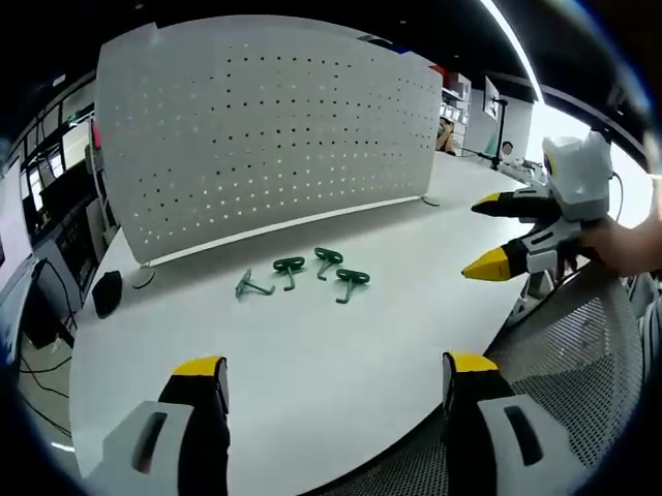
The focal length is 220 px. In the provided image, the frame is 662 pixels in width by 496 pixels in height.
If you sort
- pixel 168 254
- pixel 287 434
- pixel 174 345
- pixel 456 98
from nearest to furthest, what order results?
pixel 287 434, pixel 174 345, pixel 168 254, pixel 456 98

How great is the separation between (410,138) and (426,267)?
1.031ft

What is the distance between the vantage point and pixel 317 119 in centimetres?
31.9

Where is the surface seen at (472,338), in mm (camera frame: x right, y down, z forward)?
(169, 101, 213)

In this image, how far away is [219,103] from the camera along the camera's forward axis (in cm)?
22.8

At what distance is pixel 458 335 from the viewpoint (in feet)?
0.719

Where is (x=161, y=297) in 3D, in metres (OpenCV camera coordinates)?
(-0.250, 0.061, 0.244)

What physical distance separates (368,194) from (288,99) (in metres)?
0.268

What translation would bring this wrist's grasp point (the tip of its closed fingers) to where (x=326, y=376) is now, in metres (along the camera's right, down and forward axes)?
(-0.004, 0.065, 0.061)

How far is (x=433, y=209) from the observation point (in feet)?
1.696

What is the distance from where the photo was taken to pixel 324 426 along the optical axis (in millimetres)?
144

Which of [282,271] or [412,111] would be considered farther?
[412,111]

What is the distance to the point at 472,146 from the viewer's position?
353.3cm

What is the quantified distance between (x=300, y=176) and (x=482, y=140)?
4.967 meters

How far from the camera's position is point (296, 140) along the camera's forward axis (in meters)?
0.324

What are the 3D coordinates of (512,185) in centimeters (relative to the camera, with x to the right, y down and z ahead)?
(118.0, -46.0, 102.4)

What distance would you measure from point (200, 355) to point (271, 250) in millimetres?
202

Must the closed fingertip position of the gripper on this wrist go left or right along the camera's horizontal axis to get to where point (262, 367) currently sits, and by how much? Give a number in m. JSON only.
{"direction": "left", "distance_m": 0.067}

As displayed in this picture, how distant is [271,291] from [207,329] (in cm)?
9.6

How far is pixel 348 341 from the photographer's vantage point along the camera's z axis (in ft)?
0.717

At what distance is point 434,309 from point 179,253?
1.370 feet

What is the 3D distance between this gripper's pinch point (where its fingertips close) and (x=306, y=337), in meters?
0.107

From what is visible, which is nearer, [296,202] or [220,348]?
[220,348]

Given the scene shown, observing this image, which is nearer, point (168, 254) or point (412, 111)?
point (168, 254)

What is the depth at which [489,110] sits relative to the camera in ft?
4.086

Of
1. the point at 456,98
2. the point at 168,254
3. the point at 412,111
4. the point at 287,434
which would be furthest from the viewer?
the point at 456,98

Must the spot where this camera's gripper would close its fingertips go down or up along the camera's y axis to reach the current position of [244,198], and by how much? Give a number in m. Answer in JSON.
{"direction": "up", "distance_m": 0.144}
